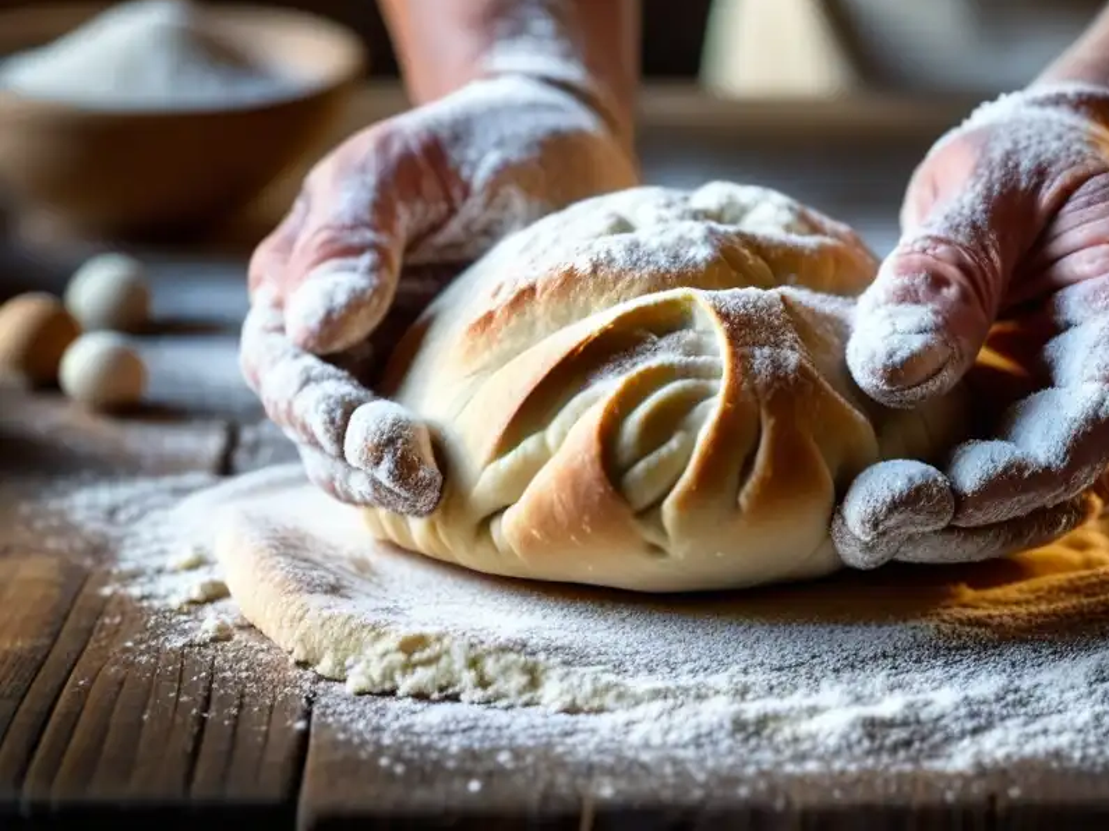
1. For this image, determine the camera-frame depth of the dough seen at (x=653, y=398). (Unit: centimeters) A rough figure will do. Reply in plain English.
The dough seen at (x=653, y=398) lies at roughly 89 cm from the camera.
